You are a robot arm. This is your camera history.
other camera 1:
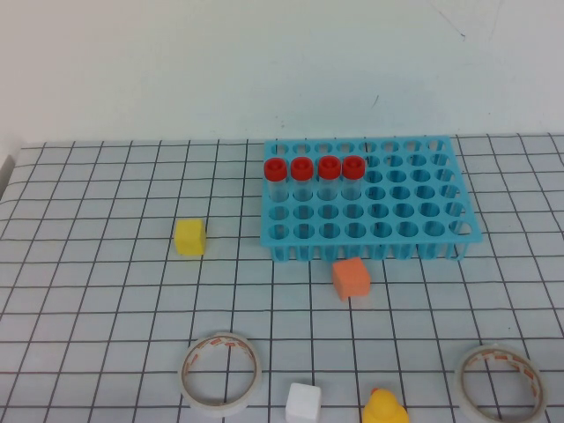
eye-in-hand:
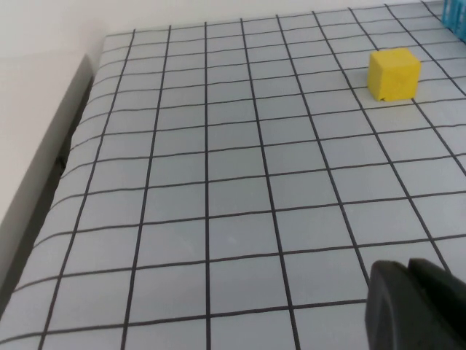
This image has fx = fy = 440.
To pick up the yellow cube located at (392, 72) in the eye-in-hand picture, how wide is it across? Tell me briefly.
Approximately 5 cm.
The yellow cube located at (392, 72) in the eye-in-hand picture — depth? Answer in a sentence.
The depth is 41 cm.
